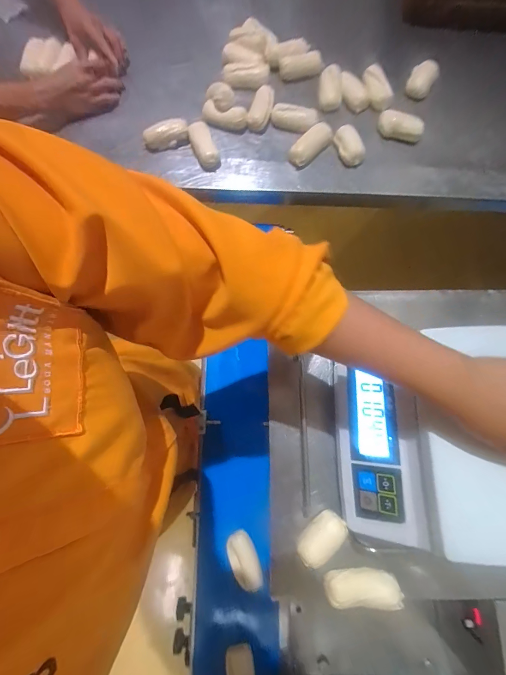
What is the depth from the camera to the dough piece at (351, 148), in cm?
60.5
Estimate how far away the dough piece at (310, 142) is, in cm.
59.5
